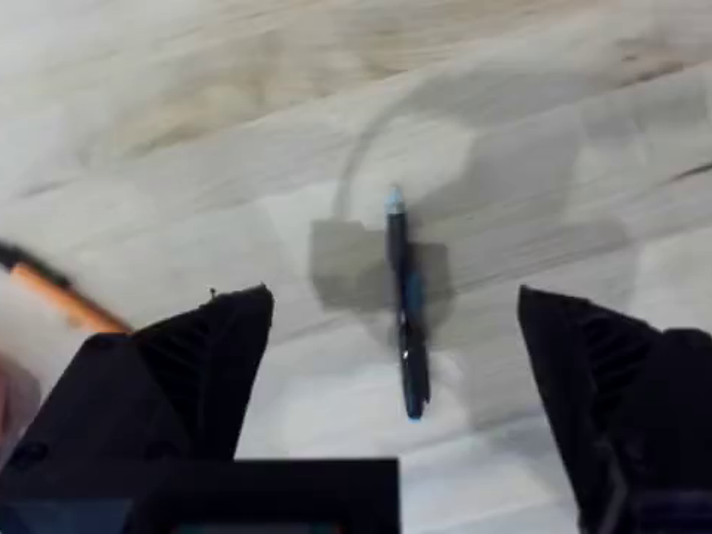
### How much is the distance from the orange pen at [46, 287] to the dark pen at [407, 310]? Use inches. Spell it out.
Nine inches

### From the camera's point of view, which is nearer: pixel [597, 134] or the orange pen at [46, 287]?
Pixel [597, 134]

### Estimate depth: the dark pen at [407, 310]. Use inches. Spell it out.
Thirteen inches

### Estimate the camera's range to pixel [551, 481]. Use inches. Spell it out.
Thirteen inches

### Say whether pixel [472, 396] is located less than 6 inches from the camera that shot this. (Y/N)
N

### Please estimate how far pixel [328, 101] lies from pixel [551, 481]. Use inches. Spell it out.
Eleven inches

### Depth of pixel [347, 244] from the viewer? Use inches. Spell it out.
Thirteen inches

